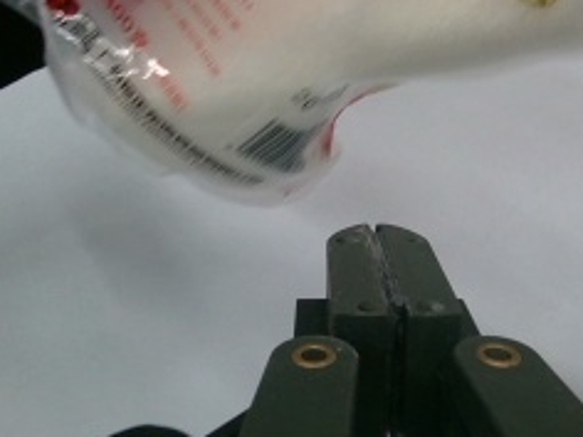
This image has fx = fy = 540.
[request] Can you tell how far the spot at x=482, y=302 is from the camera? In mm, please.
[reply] Estimated at 196 mm.
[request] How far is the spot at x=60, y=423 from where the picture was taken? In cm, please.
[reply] About 21.4 cm.
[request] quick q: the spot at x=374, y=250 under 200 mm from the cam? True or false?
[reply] true
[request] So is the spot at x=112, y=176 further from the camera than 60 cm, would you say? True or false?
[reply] false
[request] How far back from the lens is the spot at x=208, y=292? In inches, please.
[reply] 9.4 in from the camera.
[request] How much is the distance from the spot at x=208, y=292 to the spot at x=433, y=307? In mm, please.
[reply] Around 167 mm.
